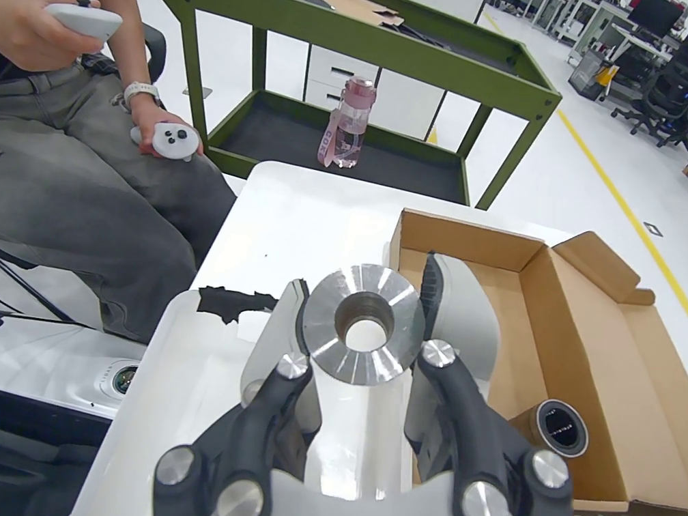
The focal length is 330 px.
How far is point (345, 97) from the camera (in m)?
0.771
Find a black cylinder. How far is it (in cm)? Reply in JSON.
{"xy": [560, 426], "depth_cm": 30.0}
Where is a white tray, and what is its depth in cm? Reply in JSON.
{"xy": [177, 372], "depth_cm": 31.1}
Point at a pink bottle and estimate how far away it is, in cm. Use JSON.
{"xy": [347, 127], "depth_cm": 81.4}
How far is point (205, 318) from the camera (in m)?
0.297
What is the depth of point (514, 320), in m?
0.437
